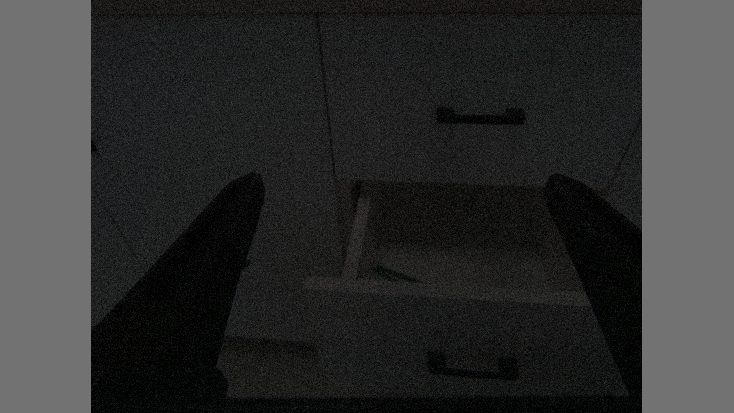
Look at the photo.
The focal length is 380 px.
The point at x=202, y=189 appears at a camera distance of 579 mm.
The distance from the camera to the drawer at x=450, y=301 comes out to 382 mm.
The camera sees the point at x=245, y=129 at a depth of 510 mm.
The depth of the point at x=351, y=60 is 440 mm.
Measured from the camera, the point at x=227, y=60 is 456 mm away.
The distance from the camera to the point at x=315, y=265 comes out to 649 mm.
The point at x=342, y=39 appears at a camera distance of 426 mm.
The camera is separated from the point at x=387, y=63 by 437 mm.
